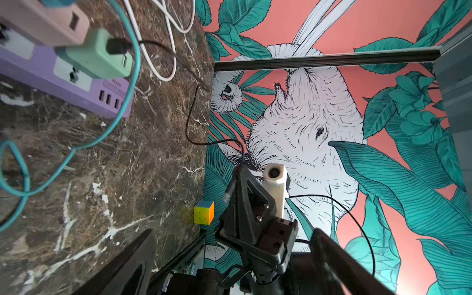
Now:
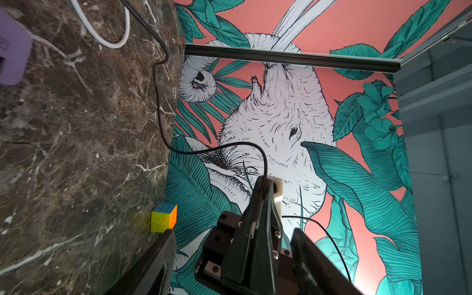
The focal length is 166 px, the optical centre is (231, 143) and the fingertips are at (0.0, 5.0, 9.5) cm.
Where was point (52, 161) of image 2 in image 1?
[138, 162]
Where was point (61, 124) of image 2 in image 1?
[141, 138]
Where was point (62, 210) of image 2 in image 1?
[143, 196]
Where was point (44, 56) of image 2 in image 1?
[133, 96]
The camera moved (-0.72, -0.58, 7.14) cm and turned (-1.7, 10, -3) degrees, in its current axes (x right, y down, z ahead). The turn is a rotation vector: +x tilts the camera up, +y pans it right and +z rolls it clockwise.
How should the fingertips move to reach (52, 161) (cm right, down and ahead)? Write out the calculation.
Same point in image 1: (138, 162)
Lens distortion: small
Without the rotation = (138, 162) rotated by (1.7, -10, 3) degrees = (95, 153)
Disparity in x = 95 - 52 = 43 px
Pixels from centre = 95 - 231 = -136 px
Depth = (focal length * move right - pixels from centre * move ahead) / disparity = (166 * (-0.72) - (-136) * 7.14) / 43 = (-119.52 - (-971.04)) / 43 = 851.52 / 43 = 19.8 cm
Right of the camera ~ -21.5 cm
Down from the camera ~ 2.1 cm
Offset = (right, down, depth) - fingertips = (-21.5, 2.1, 19.8) - (0.0, 5.0, 9.5) = (-21.5, -2.9, 10.3) cm
Is that point where the fingertips would close? no
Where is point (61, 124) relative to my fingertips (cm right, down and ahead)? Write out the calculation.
Same point in image 1: (141, 138)
Lens distortion: small
Without the rotation = (141, 138) rotated by (1.7, -10, 3) degrees = (100, 126)
Disparity in x = 100 - 61 = 39 px
Pixels from centre = 100 - 231 = -131 px
Depth = (focal length * move right - pixels from centre * move ahead) / disparity = (166 * (-0.72) - (-131) * 7.14) / 39 = (-119.52 - (-935.34)) / 39 = 815.82 / 39 = 20.9 cm
Right of the camera ~ -21.6 cm
Down from the camera ~ -2.2 cm
Offset = (right, down, depth) - fingertips = (-21.6, -2.2, 20.9) - (0.0, 5.0, 9.5) = (-21.6, -7.2, 11.4) cm
Is that point where the fingertips would close? no
